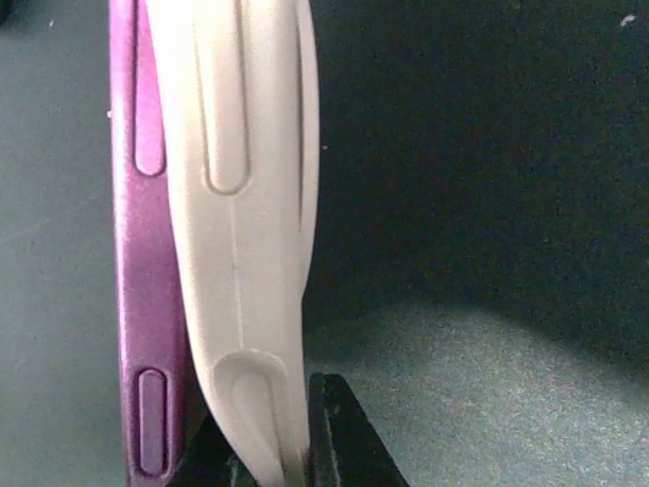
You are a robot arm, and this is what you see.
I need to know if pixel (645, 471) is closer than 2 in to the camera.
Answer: no
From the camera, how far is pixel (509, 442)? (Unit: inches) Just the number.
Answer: 4.7
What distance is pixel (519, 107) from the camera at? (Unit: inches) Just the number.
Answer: 4.0
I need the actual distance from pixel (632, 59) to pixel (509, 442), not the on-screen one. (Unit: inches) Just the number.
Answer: 2.9
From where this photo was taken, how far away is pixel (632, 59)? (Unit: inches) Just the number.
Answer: 3.6
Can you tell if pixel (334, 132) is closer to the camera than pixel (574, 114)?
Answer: no
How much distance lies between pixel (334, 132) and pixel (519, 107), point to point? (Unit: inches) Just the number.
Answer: 1.5
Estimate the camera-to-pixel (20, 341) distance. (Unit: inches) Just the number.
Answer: 8.0
